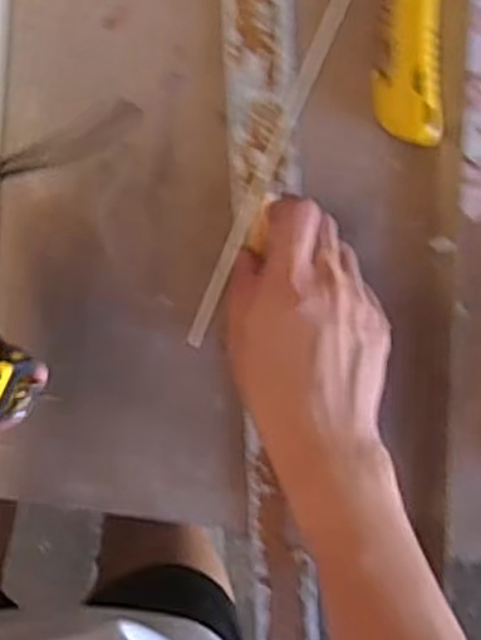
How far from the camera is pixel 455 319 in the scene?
52.2cm

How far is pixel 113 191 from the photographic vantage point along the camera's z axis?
506 mm

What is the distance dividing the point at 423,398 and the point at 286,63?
22.2 centimetres

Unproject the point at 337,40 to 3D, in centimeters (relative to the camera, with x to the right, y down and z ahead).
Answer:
(5.6, -16.1, 47.0)

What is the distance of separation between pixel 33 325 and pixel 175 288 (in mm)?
93

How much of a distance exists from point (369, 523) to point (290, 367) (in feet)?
0.266

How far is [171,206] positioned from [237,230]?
4.4 cm

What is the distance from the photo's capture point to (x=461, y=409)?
0.544m

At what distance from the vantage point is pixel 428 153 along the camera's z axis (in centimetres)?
48.4

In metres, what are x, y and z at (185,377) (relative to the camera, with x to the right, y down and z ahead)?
(-0.035, 0.034, 0.531)

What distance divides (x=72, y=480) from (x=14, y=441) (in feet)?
0.148

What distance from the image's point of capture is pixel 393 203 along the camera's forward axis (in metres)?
0.495

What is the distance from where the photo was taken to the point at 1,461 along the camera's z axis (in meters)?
0.543

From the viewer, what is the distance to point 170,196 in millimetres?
505

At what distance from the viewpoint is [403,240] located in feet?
1.652

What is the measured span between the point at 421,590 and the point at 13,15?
37.2cm

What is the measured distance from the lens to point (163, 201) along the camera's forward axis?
506 mm

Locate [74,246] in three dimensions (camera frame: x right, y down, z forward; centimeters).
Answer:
(-10.4, -4.6, 51.5)
